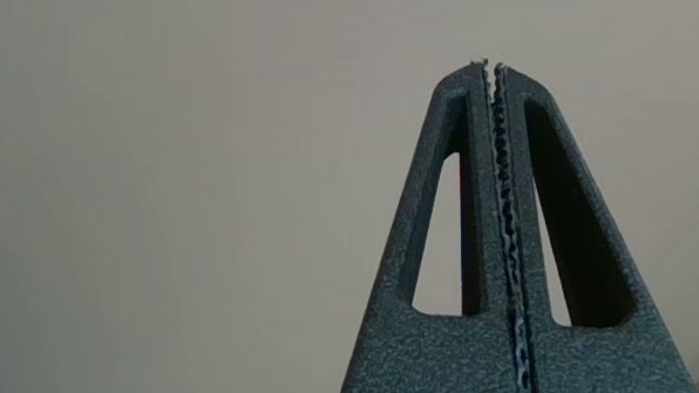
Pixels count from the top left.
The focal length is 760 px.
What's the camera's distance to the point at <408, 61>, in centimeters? roughly 54.5 centimeters
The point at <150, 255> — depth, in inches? roughly 26.3 inches
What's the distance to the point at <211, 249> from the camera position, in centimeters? roughly 67.0 centimeters
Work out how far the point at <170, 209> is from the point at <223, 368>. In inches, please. roughly 9.3 inches
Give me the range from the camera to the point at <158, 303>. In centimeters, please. roughly 71.4 centimeters
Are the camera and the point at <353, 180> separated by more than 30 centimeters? yes
